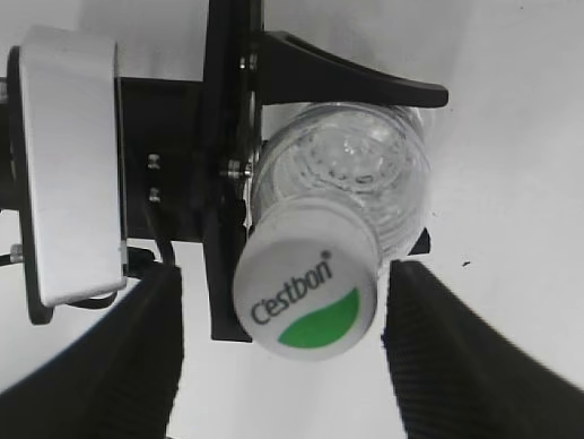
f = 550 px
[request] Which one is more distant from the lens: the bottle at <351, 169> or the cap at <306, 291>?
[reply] bottle
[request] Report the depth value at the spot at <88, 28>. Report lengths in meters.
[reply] 0.303
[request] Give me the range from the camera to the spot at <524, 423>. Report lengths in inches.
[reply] 2.6
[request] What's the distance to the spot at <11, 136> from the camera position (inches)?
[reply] 5.5
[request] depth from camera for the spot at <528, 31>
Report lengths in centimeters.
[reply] 24.9
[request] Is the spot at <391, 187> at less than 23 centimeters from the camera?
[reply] Yep.
